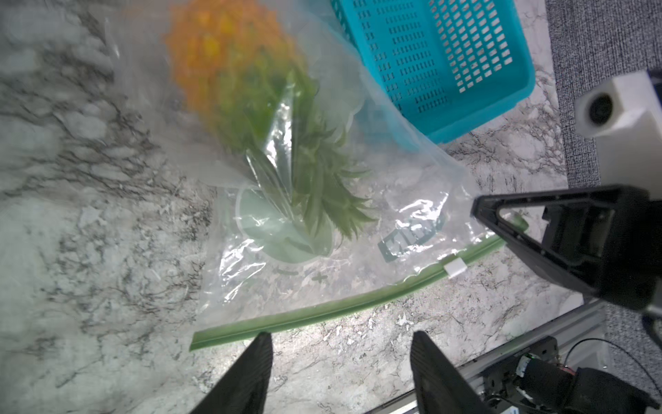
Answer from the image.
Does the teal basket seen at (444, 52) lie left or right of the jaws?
right
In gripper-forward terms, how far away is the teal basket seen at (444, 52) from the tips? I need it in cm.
roughly 38.3 cm
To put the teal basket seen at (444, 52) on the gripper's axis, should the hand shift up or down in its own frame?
up
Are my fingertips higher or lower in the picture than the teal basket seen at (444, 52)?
lower
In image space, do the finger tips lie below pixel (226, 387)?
no
